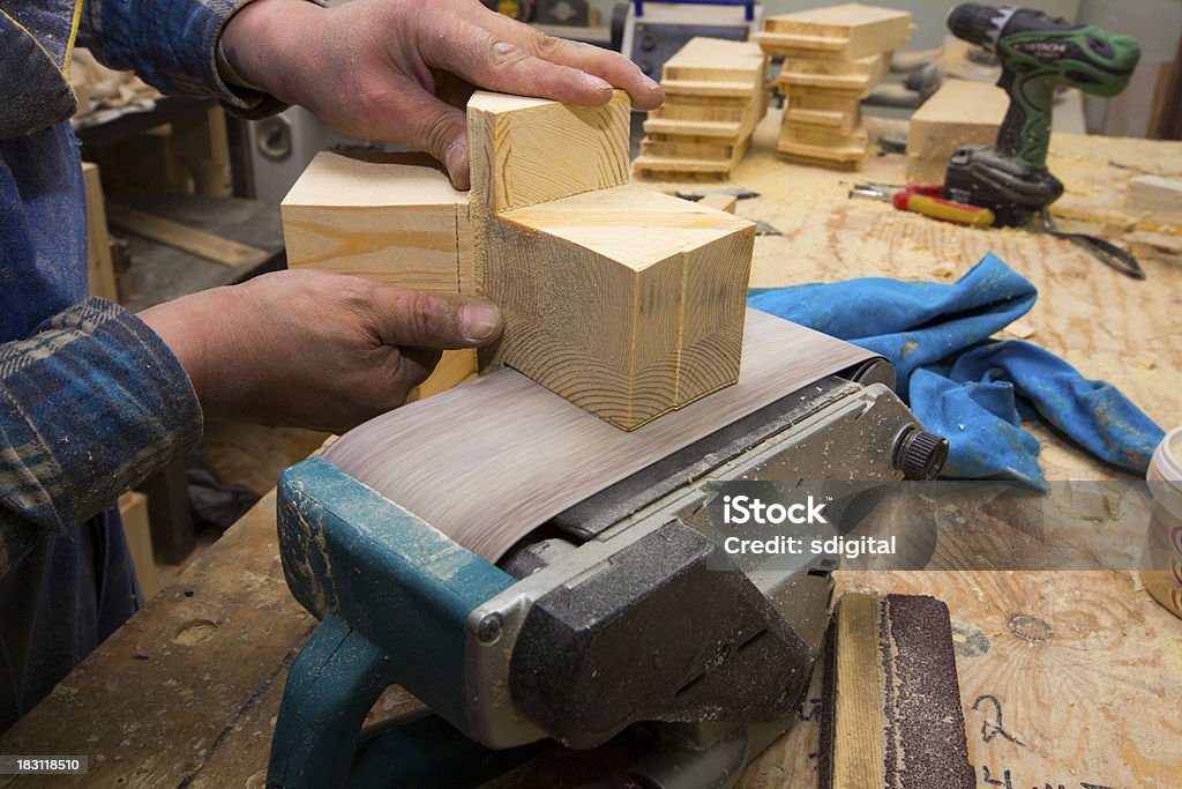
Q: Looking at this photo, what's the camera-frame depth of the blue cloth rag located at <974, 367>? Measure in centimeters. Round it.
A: 94
